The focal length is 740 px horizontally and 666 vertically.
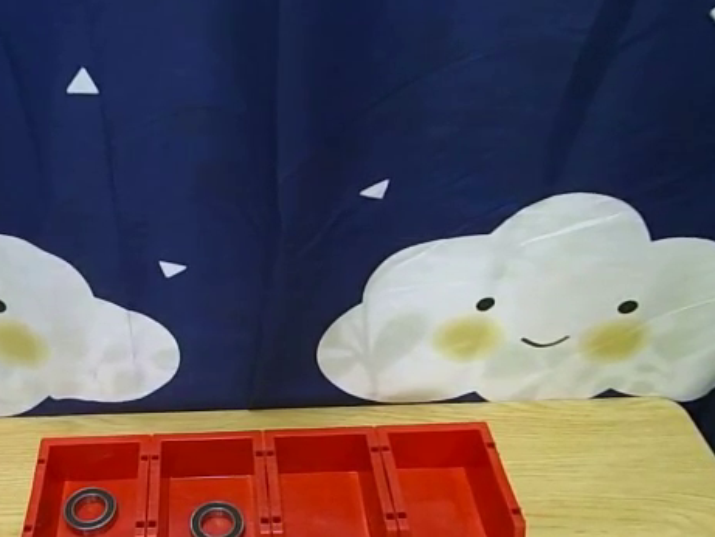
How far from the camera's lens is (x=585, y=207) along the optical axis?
0.684 metres

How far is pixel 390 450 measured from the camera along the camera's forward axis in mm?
686

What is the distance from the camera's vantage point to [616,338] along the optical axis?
0.798 meters

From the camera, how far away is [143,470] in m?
0.640

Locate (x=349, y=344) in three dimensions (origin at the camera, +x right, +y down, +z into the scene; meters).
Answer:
(-0.009, 0.087, 0.758)

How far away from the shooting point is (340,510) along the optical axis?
69.4 centimetres

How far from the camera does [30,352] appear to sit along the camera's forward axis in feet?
2.314

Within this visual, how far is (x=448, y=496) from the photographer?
73.6 cm

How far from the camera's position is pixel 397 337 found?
2.494 ft

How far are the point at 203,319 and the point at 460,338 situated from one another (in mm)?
259

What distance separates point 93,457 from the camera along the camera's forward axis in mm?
663

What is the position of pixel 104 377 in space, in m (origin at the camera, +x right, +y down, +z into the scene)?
(-0.262, 0.127, 0.736)

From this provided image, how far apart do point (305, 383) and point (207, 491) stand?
165 mm

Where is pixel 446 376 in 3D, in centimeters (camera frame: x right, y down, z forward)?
(9.1, 12.8, 81.0)
